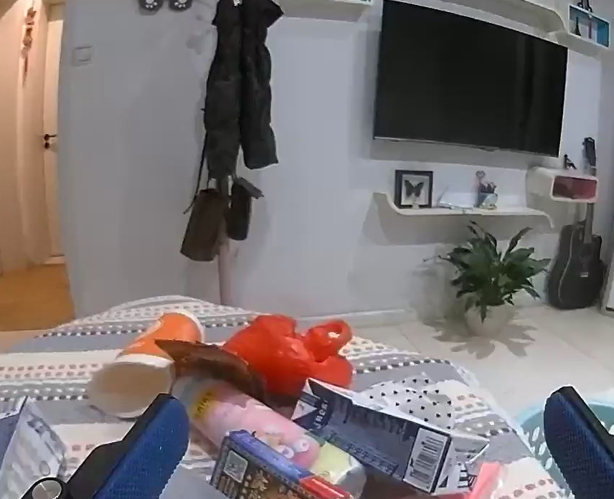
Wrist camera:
distance from camera to pixel x=534, y=431? Report lengths in m. 0.47 metres
For the log: distance between pixel x=607, y=111 and pixel x=445, y=185? Report lengths in m. 1.29 metres
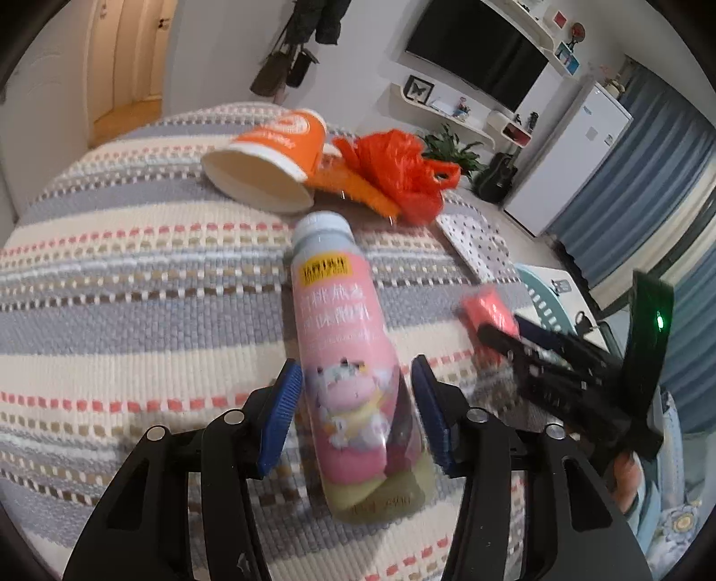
distance from camera to pixel x=356, y=497? Report lengths in m. 0.09 metres
For the log: distance between pixel x=356, y=497 and pixel x=205, y=98? Report lengths in m. 1.85 metres
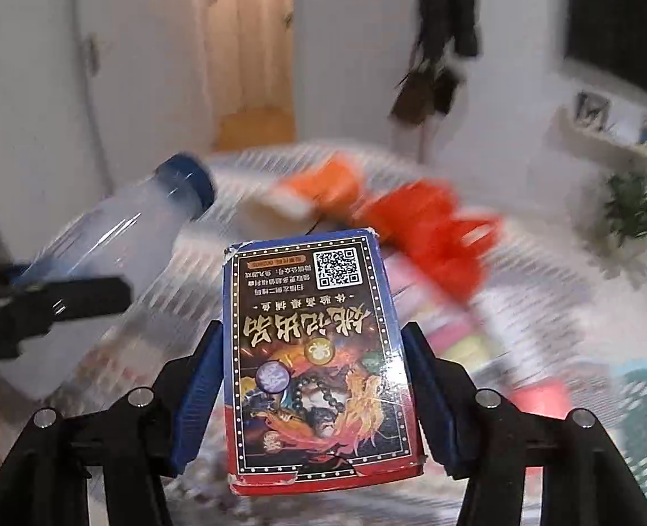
distance from camera to pixel x=357, y=125? Report lengths in m. 1.75 metres
For the log: distance between pixel x=211, y=21 and pixel x=357, y=125? Report lengths in m. 1.78 metres
